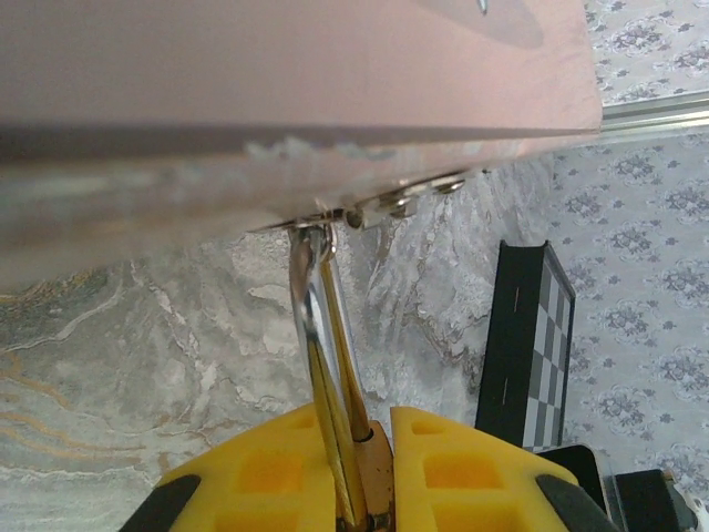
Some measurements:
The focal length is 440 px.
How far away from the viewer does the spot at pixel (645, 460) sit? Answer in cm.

Looks like 52.3cm.

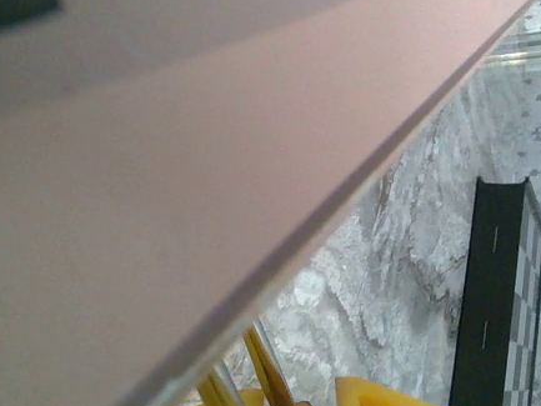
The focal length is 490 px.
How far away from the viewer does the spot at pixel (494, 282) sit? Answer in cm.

Looks like 39.4cm.

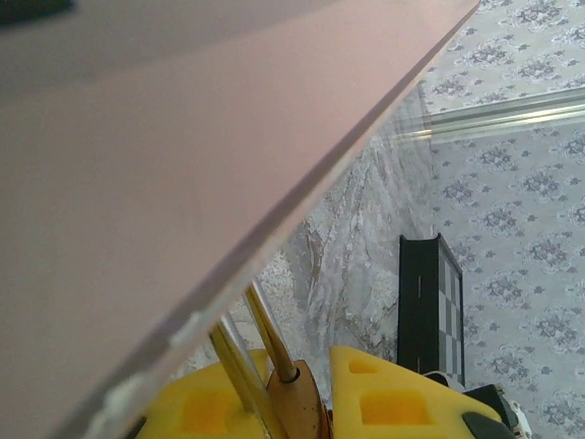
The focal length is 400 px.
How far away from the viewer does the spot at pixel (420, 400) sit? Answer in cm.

Looks like 6.9cm.

